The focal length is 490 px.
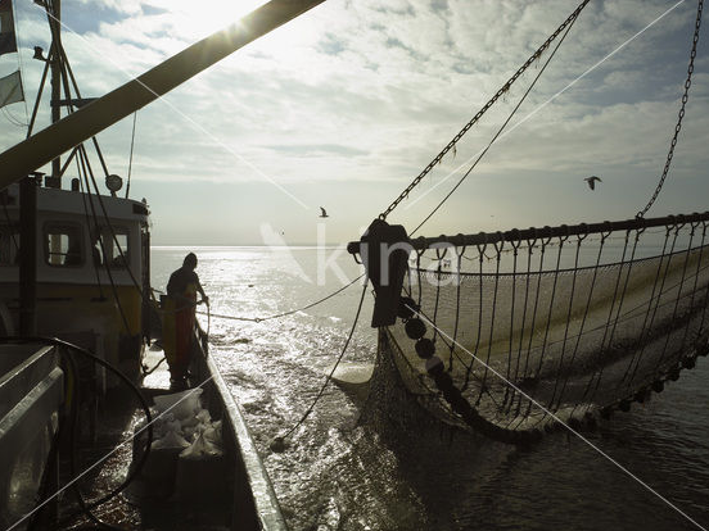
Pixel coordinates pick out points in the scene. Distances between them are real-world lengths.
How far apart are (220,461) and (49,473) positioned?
183cm

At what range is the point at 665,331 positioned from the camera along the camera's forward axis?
8266 millimetres

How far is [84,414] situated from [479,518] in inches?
222

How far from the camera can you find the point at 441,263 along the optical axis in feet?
22.4

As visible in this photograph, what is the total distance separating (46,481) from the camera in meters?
3.30

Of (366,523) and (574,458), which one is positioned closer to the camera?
(366,523)

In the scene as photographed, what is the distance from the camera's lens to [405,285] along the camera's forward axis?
22.1ft

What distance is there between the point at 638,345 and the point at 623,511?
2623mm

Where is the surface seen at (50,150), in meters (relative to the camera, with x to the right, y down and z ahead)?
(-1.63, -0.62, 2.62)

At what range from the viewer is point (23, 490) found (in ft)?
9.17

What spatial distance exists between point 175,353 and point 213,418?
2066mm

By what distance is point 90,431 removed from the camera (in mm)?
6199

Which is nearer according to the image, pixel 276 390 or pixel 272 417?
pixel 272 417

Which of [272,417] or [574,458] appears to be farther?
[272,417]

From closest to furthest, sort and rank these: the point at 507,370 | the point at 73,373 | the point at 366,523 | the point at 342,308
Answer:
the point at 73,373 → the point at 366,523 → the point at 507,370 → the point at 342,308

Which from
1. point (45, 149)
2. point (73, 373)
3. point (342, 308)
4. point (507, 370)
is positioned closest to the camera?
point (45, 149)

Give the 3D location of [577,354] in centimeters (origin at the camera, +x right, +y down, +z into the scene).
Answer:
(384, 154, 841)

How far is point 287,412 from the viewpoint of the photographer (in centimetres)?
1184

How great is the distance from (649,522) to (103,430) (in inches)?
308

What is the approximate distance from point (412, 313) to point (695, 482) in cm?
653

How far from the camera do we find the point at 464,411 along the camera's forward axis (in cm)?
633

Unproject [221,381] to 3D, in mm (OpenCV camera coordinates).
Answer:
(-1622, 1419, 5997)

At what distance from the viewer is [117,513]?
4.64 meters
